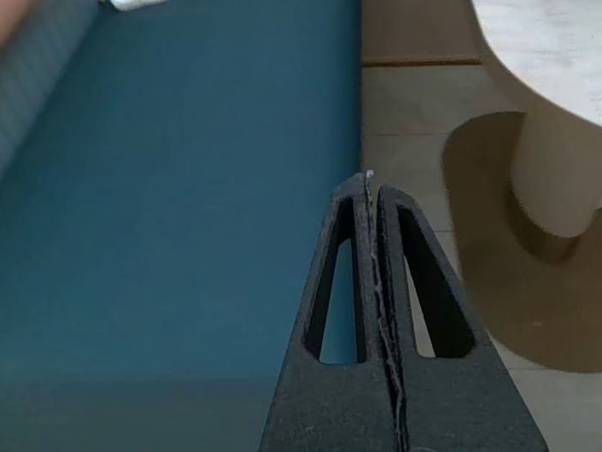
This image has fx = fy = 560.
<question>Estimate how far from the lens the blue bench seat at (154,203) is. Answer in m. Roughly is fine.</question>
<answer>0.70 m</answer>
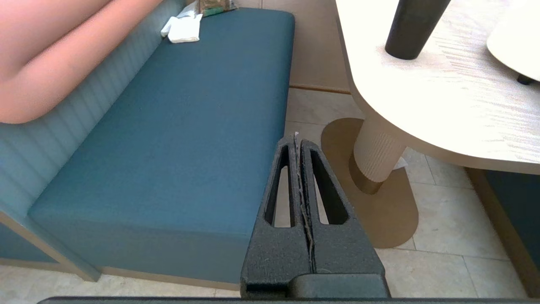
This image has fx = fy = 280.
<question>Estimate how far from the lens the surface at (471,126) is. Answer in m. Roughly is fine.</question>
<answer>0.37 m</answer>
